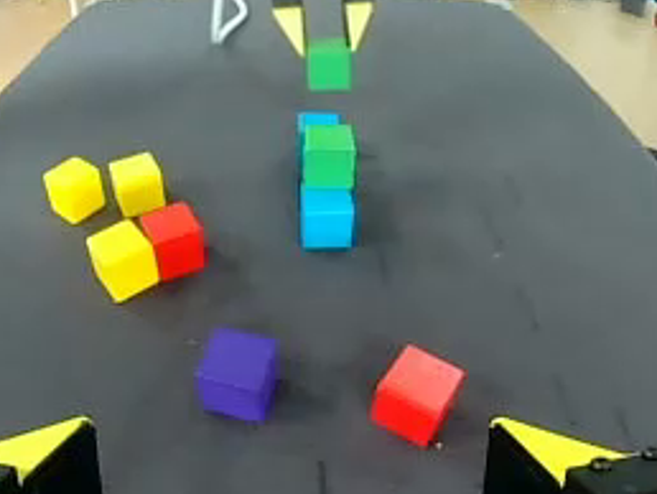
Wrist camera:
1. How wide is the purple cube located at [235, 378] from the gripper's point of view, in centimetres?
3.5 centimetres, roughly.
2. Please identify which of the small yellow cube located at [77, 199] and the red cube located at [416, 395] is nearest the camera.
Closer: the red cube
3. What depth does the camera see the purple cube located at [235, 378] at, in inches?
It's about 8.9 inches away.
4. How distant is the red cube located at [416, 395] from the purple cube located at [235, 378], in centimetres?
Somewhere around 7.8 centimetres.
